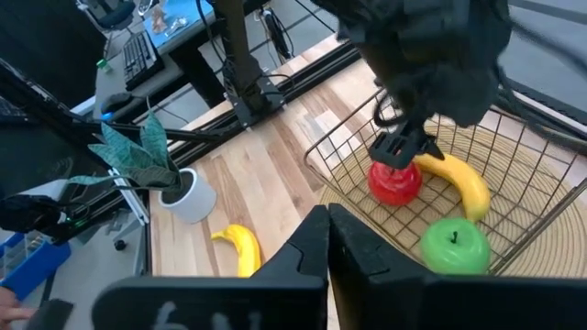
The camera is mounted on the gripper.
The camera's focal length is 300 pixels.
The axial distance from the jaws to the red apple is 30.6 centimetres.
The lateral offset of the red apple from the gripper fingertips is 13.2 centimetres to the right.
